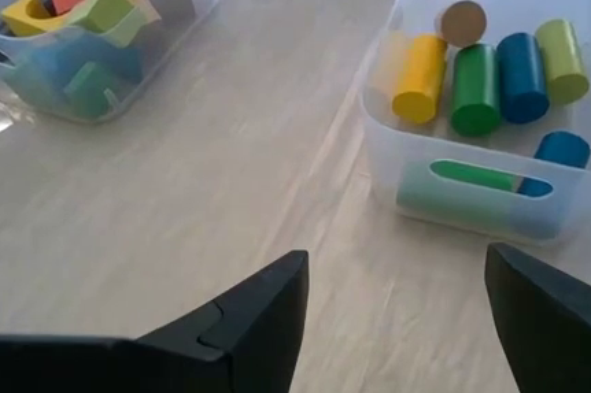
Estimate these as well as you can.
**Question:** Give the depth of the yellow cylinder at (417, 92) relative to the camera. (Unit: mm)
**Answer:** 283 mm

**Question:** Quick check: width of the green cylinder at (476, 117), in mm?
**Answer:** 28 mm

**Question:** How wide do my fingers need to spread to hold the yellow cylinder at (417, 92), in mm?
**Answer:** 26 mm

